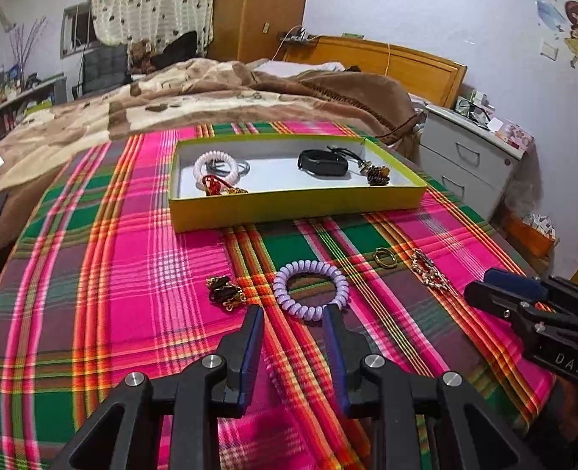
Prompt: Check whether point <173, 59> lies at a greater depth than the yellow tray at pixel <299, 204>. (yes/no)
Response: yes

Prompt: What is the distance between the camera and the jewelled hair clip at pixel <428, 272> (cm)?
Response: Estimated at 21.2 cm.

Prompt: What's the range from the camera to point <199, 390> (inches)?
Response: I'd say 2.5 in.

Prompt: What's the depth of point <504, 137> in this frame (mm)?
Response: 649 mm from the camera.

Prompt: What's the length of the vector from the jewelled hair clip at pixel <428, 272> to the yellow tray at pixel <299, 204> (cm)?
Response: Approximately 13.5 cm.

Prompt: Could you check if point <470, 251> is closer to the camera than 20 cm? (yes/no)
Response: no

